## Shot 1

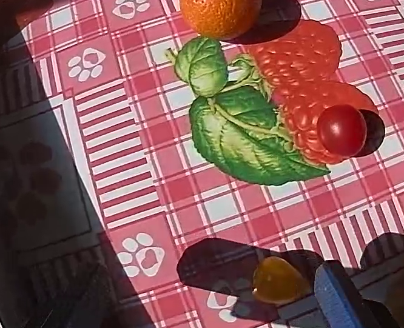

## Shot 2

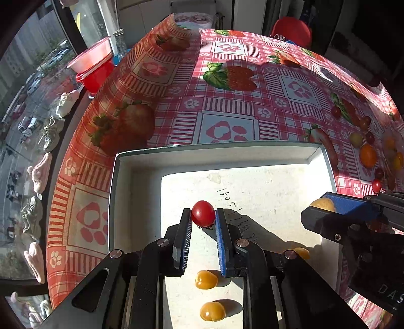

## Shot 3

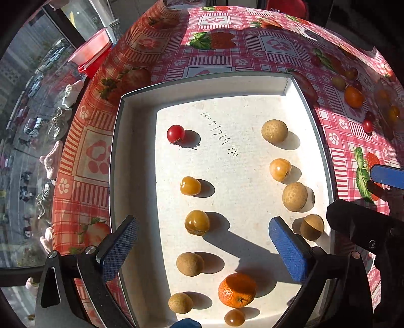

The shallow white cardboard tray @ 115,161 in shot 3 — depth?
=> 146 mm
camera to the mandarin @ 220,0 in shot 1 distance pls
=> 147 mm
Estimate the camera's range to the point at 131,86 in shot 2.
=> 185 mm
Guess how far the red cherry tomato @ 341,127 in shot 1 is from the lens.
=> 143 mm
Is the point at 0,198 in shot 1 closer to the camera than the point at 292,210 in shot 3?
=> No
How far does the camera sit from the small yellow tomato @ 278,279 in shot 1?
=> 131 mm
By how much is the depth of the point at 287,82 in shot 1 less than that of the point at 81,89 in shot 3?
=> 652 mm
